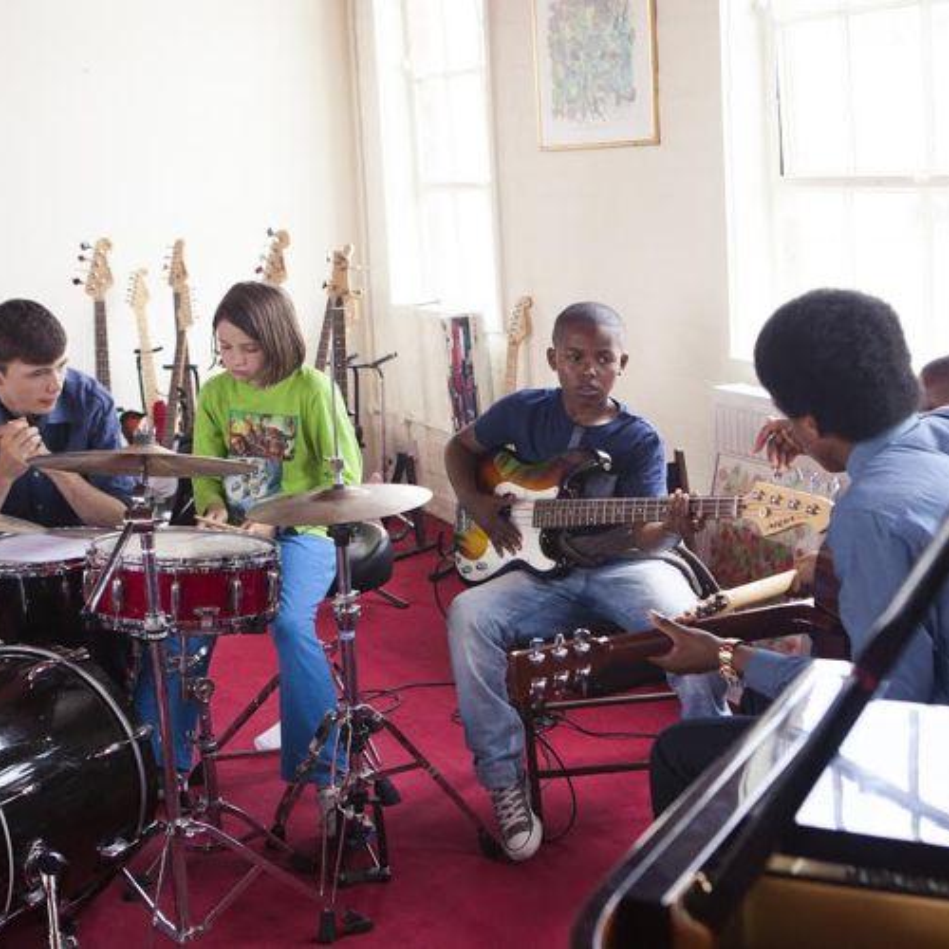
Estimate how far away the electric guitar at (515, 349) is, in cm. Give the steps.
Edge pixels: (524, 295), (512, 391)
True size: about 35.6 cm
Size in the image = sqrt((524 - 512)^2 + (391 - 295)^2) = 97 px
Focal length: about 1570 px
Distance = focal length * true size / size in the image = 1570 * 35.6 / 97 = 576.2 cm
